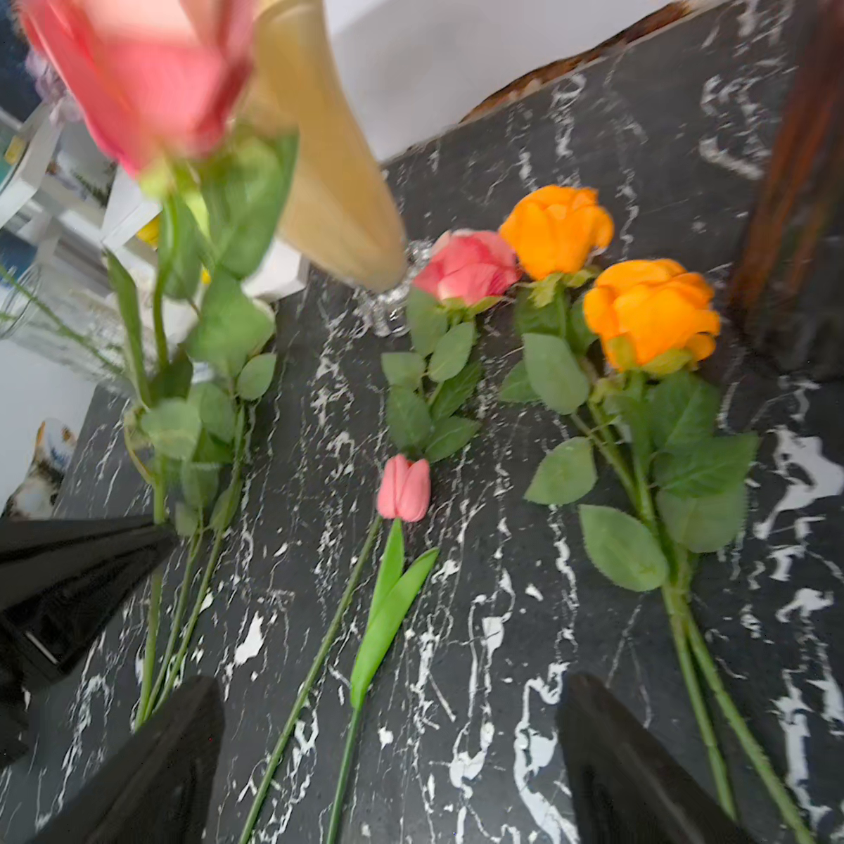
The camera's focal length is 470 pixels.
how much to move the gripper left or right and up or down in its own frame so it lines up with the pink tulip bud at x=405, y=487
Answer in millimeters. Right 3 mm, down 97 mm.
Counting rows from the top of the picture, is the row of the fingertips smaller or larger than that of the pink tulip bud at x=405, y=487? Larger.
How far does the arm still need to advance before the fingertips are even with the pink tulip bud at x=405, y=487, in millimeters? 220 mm.
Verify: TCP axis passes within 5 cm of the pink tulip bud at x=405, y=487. No.
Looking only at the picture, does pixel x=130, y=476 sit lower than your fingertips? No.
